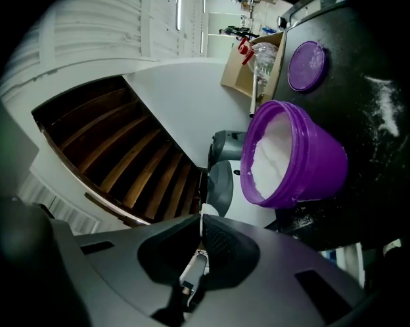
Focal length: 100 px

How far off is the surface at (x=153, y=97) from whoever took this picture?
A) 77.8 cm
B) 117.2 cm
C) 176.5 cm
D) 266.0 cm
B)
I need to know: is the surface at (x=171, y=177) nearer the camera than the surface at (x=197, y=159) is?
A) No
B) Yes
B)
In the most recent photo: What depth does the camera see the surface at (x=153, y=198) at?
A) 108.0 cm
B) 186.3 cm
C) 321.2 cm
A)
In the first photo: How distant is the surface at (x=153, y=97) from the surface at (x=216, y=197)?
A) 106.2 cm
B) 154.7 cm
B)
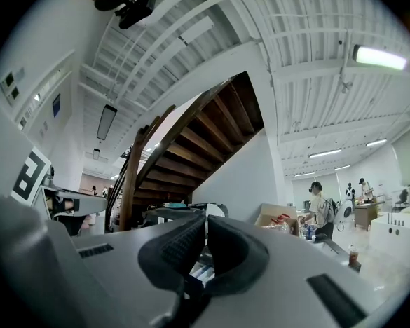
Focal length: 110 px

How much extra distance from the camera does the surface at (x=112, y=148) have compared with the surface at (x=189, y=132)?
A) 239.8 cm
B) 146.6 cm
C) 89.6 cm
B)
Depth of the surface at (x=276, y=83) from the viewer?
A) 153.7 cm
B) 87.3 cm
B)
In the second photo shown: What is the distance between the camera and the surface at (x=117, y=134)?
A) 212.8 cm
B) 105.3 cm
A)
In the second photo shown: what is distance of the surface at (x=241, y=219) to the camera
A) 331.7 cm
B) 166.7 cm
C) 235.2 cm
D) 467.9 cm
B)
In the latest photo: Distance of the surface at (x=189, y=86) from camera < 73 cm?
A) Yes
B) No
B)
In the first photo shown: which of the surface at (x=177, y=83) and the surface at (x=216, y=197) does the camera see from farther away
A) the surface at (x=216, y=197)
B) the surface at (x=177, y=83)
B)
